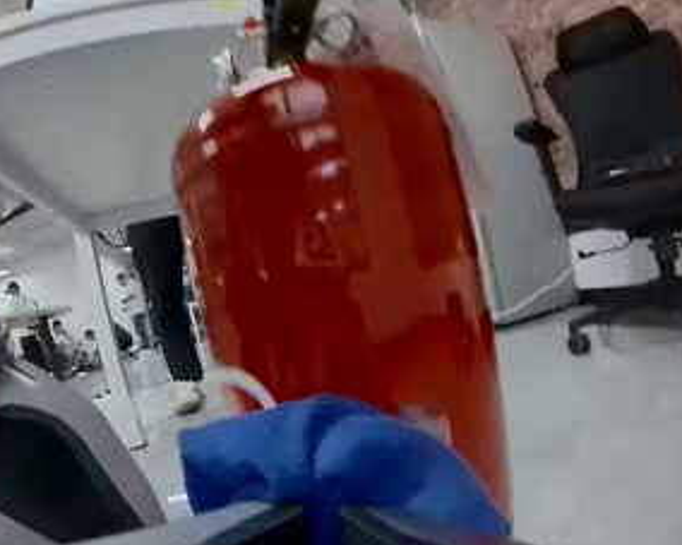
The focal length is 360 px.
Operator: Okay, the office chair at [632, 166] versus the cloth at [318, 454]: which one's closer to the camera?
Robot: Should be the cloth.
